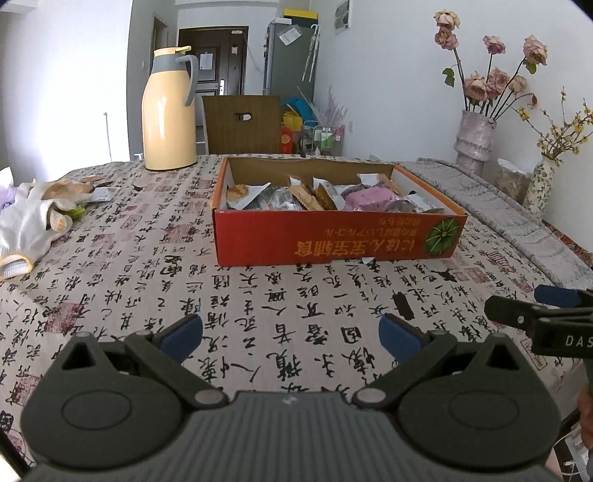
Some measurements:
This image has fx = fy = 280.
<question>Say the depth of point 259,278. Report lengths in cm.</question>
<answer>29.7 centimetres</answer>
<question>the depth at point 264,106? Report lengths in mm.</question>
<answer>1240 millimetres</answer>
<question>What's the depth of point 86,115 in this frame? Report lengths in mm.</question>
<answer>2020 millimetres</answer>
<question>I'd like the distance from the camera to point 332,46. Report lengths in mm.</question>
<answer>2148 millimetres</answer>
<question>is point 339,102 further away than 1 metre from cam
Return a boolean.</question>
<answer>True</answer>
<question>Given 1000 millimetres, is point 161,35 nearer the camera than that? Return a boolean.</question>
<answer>False</answer>
